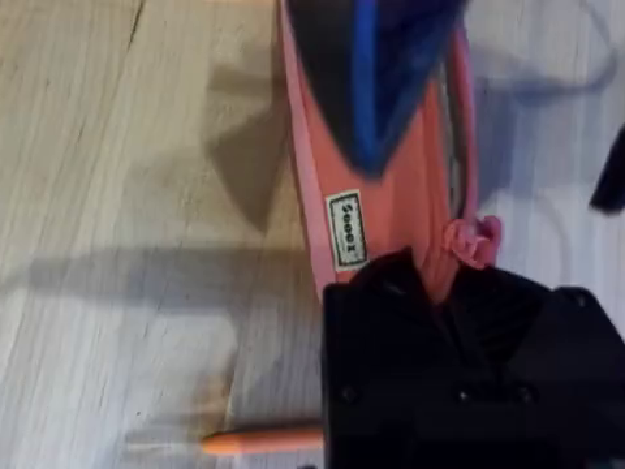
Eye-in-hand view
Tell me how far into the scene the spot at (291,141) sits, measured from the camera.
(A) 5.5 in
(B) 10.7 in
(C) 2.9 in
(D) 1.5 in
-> B
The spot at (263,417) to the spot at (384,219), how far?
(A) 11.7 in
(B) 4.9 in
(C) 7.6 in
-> B
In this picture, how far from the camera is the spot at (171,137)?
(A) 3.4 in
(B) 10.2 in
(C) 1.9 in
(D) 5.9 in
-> B
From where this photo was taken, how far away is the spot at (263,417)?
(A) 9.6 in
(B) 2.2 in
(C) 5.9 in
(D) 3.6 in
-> A
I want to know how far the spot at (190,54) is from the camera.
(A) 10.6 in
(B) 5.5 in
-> A
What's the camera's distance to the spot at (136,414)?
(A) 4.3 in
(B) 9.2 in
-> B
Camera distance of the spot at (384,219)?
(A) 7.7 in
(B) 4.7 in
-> A
